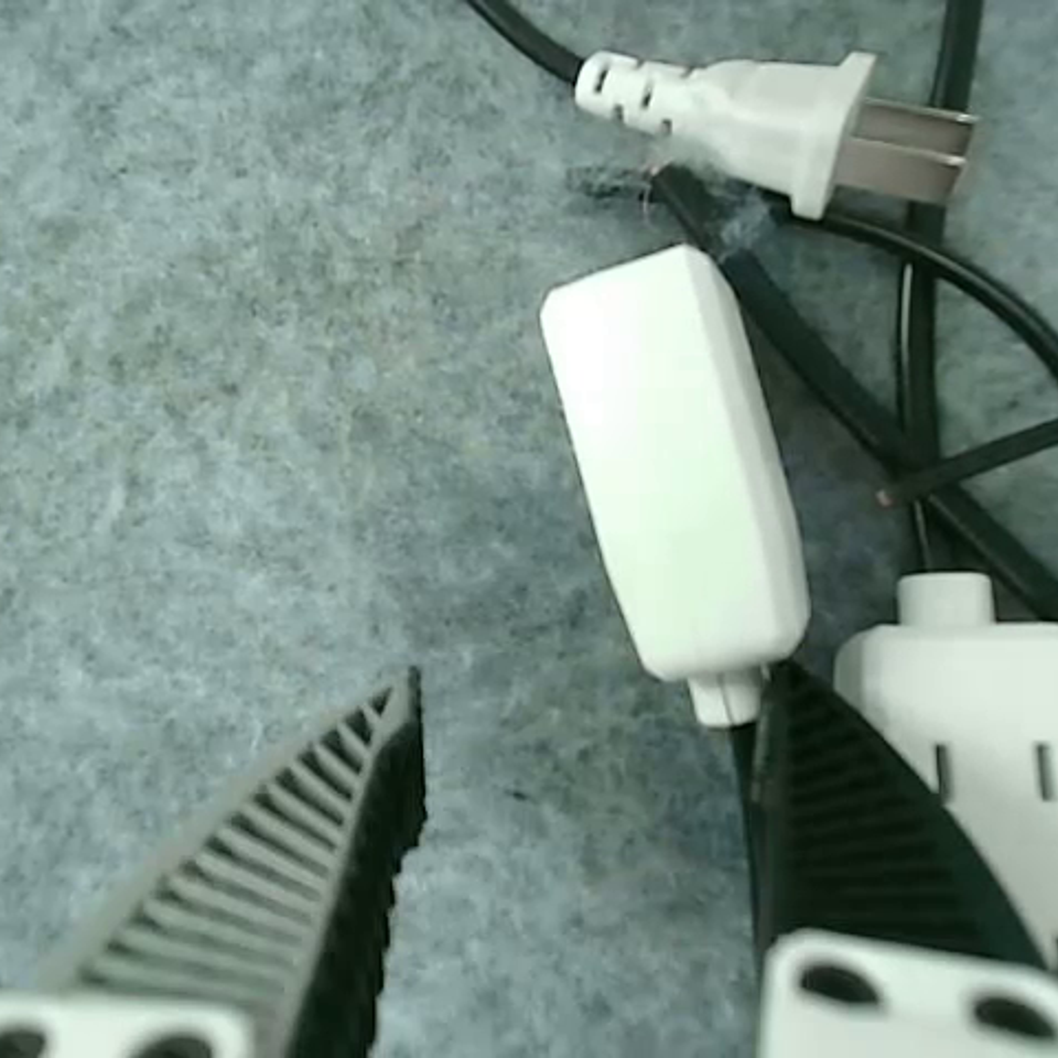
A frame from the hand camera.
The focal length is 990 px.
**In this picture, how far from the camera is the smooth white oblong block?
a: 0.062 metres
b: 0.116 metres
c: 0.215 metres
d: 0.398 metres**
b: 0.116 metres

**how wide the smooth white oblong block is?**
0.024 metres.

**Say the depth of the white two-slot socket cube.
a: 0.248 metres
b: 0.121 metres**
b: 0.121 metres

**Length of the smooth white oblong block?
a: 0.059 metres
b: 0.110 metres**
a: 0.059 metres

